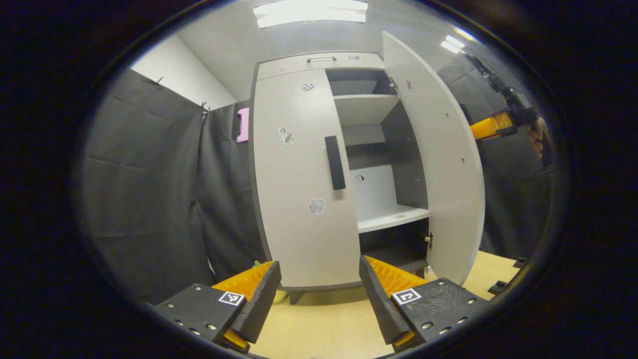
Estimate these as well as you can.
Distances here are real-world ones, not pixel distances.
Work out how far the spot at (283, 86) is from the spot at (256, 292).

roughly 636 mm

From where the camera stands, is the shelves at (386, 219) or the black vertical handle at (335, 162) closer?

the black vertical handle

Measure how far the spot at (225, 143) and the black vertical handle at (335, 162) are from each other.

roughly 1012 mm

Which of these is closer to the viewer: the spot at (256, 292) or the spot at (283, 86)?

the spot at (256, 292)

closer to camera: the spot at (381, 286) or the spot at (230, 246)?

the spot at (381, 286)

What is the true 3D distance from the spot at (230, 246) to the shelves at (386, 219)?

roughly 1127 mm

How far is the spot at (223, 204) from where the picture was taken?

roughly 1016 mm

